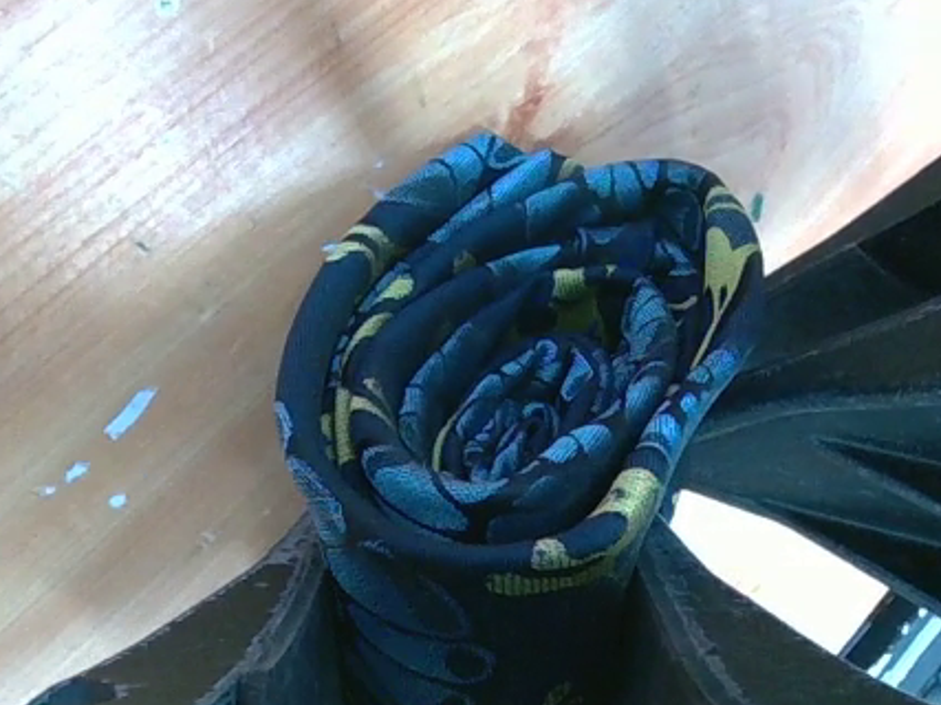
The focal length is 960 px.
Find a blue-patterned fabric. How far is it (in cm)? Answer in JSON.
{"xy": [527, 324], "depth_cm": 14.2}
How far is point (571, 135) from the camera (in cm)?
16.5
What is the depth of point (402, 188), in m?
0.144
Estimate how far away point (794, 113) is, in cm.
19.9
